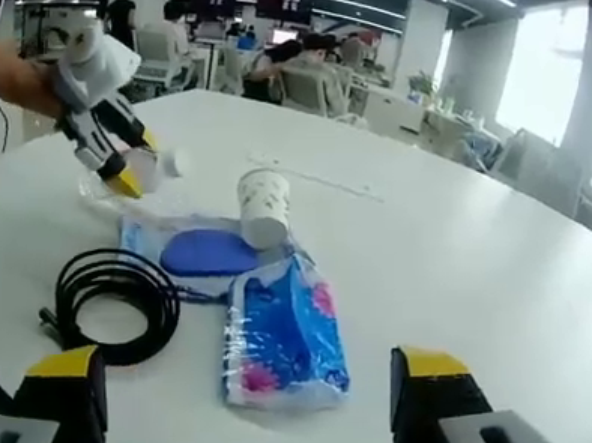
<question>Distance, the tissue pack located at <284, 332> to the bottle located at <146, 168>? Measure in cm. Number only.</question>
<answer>23.7</answer>
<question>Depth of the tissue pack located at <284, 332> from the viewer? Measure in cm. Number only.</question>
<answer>25.6</answer>
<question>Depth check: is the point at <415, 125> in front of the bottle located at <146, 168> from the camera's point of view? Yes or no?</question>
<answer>no</answer>
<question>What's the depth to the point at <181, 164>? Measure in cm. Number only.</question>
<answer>34.5</answer>
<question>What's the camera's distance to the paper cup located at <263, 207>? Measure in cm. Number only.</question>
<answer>35.5</answer>
